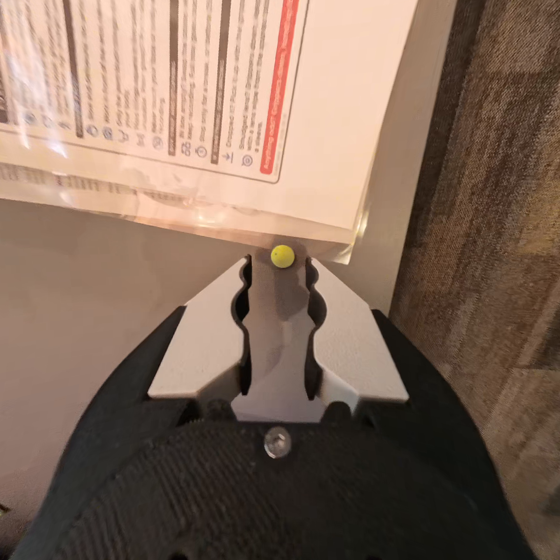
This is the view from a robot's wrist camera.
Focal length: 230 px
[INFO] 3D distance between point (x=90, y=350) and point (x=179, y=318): 18cm
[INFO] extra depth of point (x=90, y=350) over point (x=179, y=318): 12cm
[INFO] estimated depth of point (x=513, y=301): 90cm
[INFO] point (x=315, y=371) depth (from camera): 7cm
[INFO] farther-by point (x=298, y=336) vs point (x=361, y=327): 10cm
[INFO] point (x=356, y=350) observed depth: 8cm
